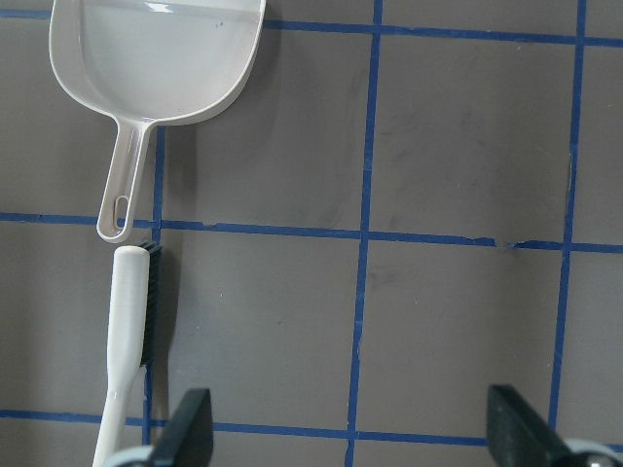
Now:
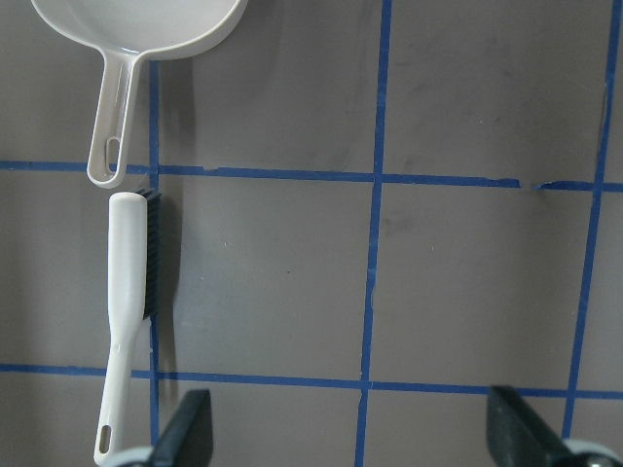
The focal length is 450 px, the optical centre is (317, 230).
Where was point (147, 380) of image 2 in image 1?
[139, 428]
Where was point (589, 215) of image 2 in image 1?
[560, 272]
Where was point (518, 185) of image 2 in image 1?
[493, 244]
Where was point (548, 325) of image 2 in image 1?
[526, 377]
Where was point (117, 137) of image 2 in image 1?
[126, 196]
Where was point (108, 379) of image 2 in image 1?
[103, 425]
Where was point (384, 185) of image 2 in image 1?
[370, 242]
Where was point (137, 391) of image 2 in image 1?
[130, 439]
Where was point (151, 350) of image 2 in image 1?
[145, 398]
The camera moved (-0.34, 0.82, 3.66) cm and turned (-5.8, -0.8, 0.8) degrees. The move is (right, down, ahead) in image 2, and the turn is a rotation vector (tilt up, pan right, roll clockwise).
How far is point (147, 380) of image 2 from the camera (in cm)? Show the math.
Match in image 1: (139, 428)
Lens distortion: small
With the camera's turn undone = (139, 428) rotated by (5.8, 0.8, -0.8) degrees = (155, 377)
Disparity in x = 155 - 147 = 8 px, too small to triangulate
Estimated depth: about 52.6 cm
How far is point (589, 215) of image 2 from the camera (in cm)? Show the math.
Match in image 1: (560, 272)
Lens distortion: small
With the camera's turn undone = (560, 272) rotated by (5.8, 0.8, -0.8) degrees = (567, 223)
Disparity in x = 567 - 589 = -22 px
Pixels from centre = 567 - 317 = 250 px
Depth = (focal length * move right - pixels from centre * move ahead) / disparity = (450 * (-0.34) - 250 * 3.66) / (-22) = (-153 - 915) / (-22) = -1068 / (-22) = 48.5 cm
